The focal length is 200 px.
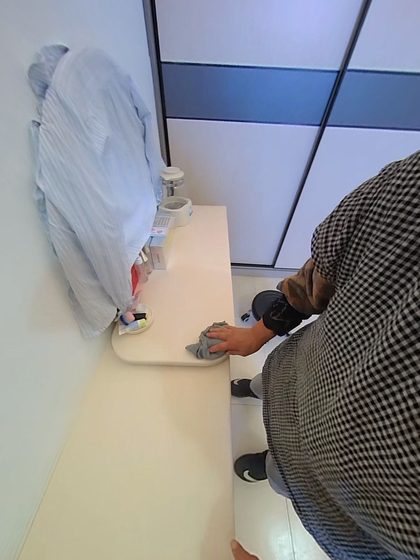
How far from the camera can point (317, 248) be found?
0.277 m

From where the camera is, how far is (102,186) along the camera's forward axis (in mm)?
438

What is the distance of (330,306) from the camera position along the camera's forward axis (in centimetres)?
24.6

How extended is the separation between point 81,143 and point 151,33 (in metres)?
0.674

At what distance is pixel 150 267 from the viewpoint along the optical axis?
82.3cm

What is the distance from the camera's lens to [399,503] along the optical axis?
0.167m

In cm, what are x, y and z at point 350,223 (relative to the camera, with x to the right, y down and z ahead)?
(15.6, -6.3, 22.0)

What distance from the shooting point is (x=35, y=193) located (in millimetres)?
361

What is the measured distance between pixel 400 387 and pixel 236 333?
0.425 meters

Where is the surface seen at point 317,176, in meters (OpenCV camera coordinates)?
(0.750, -0.723, 1.394)

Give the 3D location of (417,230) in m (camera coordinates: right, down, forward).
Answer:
(0.170, -0.041, 0.163)

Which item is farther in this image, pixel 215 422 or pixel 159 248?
pixel 159 248

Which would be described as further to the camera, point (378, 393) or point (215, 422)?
point (215, 422)

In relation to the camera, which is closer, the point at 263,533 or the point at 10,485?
the point at 10,485

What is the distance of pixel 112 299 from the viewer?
0.569 m

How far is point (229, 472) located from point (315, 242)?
0.543 meters

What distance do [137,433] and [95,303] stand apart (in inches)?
13.39

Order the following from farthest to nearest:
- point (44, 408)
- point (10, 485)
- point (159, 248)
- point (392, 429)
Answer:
point (159, 248), point (44, 408), point (10, 485), point (392, 429)

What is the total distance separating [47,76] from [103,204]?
0.722 feet

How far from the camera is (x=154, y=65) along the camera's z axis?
2.653ft

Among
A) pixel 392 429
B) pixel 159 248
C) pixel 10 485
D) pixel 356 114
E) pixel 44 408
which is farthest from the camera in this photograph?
pixel 356 114

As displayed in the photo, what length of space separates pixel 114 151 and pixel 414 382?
2.359 ft

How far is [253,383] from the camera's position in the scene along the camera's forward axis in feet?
2.746
